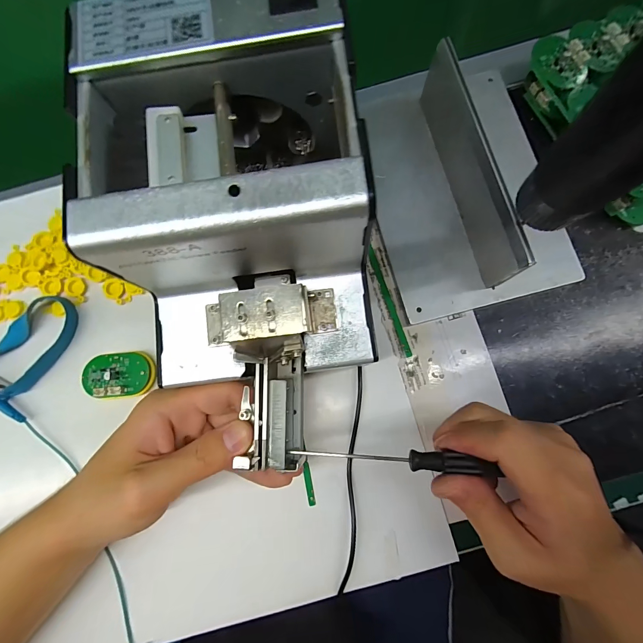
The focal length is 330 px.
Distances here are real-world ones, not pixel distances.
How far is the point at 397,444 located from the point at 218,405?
13.6cm

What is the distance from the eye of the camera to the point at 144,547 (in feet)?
0.811

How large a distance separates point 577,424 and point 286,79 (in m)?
0.298

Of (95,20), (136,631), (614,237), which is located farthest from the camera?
(614,237)

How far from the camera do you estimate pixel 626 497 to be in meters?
0.236

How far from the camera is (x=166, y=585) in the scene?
24.5 centimetres

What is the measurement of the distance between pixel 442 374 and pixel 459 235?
113 mm

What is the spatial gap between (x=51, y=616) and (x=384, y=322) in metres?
0.319

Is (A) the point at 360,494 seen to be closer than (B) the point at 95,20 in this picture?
No

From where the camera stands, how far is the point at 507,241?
0.704 ft

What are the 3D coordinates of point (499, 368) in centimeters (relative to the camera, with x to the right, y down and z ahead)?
(13.7, 3.6, 25.3)

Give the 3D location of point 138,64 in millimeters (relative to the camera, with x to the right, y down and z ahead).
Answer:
(-81, -113, 144)

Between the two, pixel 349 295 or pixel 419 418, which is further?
pixel 419 418

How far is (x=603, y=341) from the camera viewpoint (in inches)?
9.93

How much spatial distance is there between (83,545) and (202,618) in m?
0.118

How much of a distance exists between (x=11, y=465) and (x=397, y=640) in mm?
465

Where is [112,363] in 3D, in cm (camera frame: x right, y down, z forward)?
(-16.5, 3.3, 25.9)

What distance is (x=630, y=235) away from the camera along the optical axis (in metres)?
0.264

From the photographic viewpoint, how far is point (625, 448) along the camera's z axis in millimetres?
238

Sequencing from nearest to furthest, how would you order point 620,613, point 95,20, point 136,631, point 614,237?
point 95,20 < point 620,613 < point 136,631 < point 614,237

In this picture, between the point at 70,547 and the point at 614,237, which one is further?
the point at 614,237

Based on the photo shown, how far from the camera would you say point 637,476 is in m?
0.236

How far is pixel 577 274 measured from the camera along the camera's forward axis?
9.96 inches
